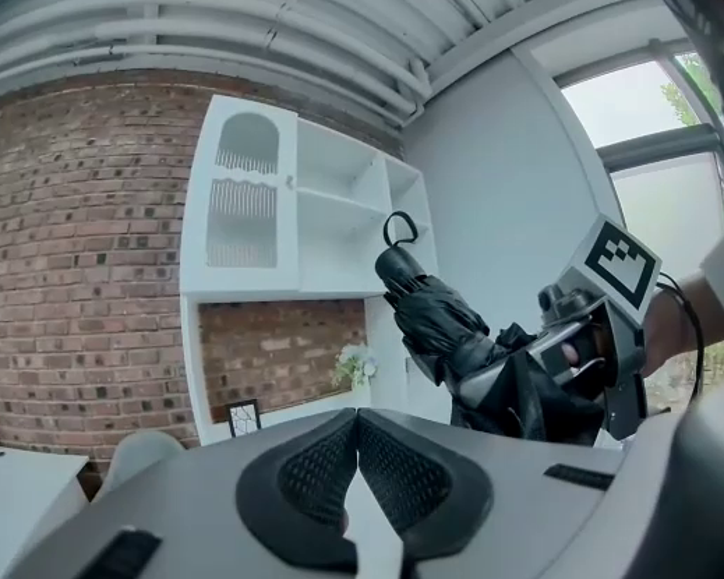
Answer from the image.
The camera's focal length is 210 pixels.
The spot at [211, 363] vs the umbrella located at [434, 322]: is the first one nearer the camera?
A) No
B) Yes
A
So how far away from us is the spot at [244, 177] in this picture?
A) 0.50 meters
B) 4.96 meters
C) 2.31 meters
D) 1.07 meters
A
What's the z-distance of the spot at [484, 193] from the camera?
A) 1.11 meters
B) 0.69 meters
A
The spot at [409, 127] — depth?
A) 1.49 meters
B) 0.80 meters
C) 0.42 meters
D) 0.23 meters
A
